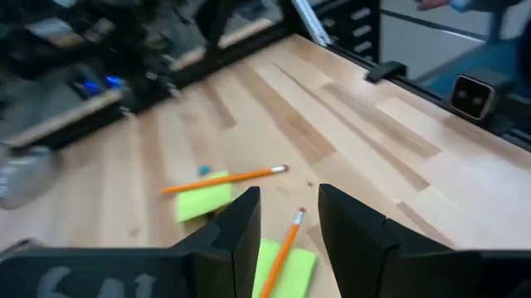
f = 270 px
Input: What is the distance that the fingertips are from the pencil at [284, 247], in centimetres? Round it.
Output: ~16 cm.
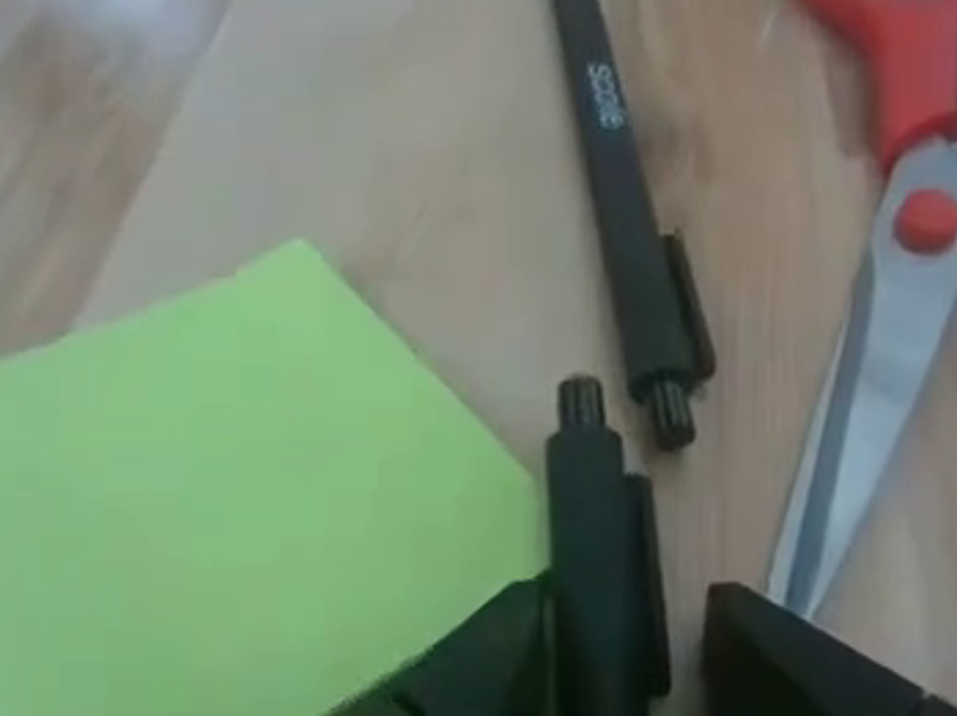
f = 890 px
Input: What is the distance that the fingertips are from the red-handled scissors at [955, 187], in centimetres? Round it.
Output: ~10 cm.
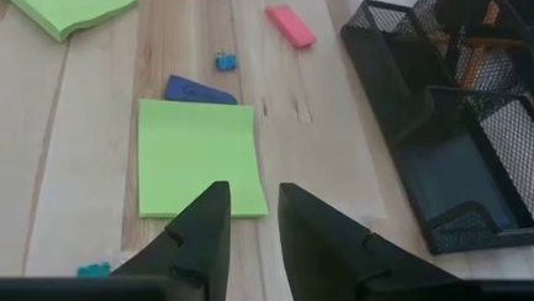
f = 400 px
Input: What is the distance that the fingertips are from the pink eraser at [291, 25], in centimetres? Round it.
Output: ~26 cm.
